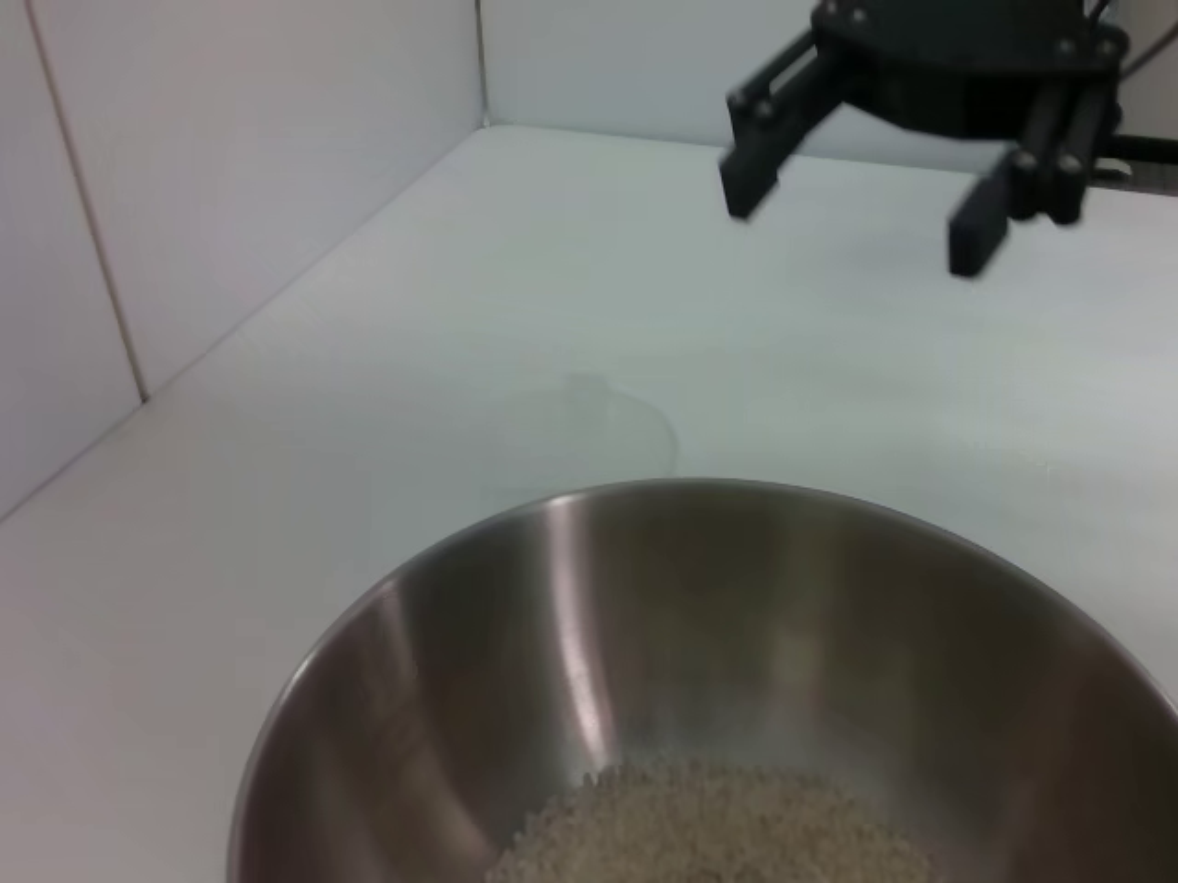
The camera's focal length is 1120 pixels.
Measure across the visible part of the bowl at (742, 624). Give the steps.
Real span: about 21.1 cm
Edges: (289, 681), (1149, 681)
Apparent span = 1149 - 289 = 860 px
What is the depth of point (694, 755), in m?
0.36
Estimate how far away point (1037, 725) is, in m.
0.31
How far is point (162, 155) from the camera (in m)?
0.52
